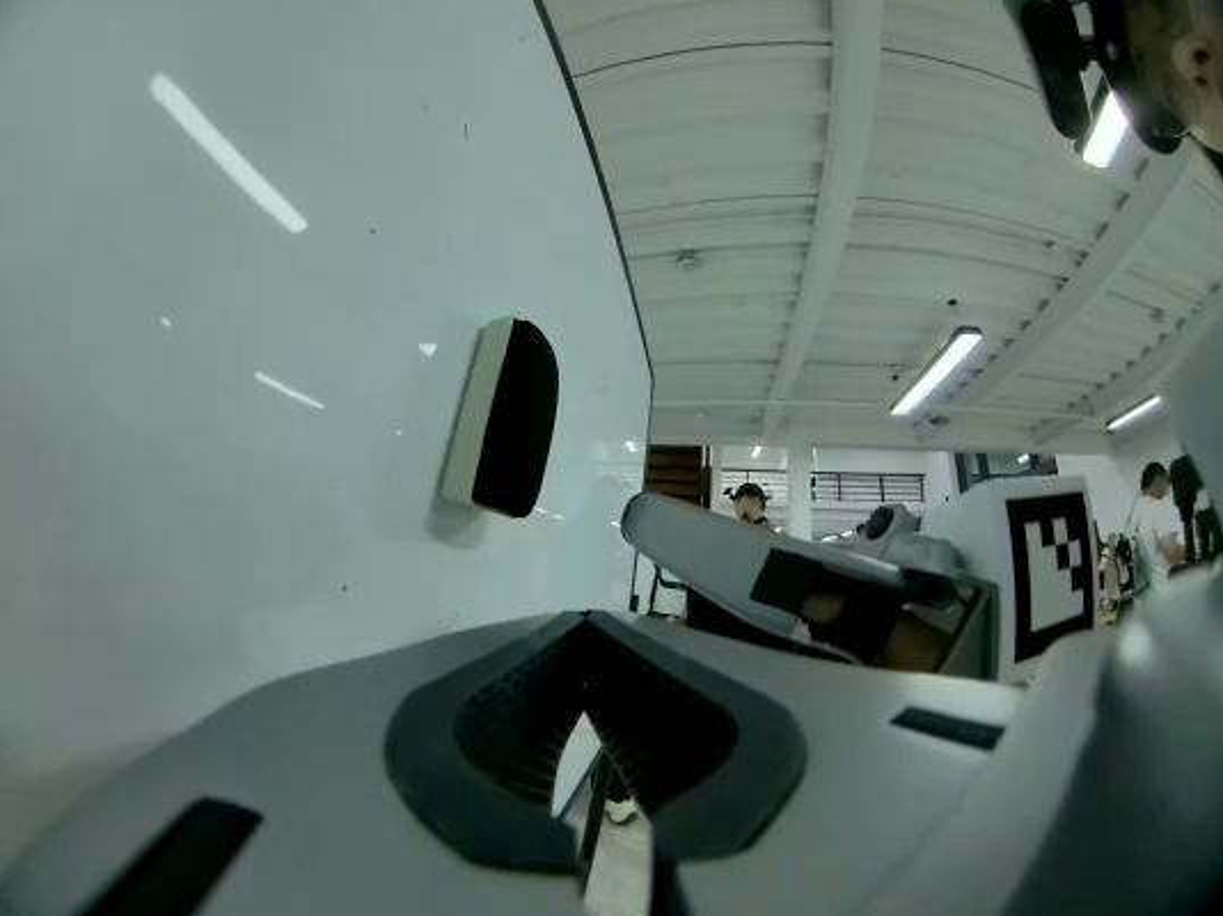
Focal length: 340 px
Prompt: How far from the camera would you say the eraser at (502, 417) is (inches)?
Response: Maybe 7.0 in.

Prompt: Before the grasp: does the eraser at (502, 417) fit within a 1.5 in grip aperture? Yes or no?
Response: No.

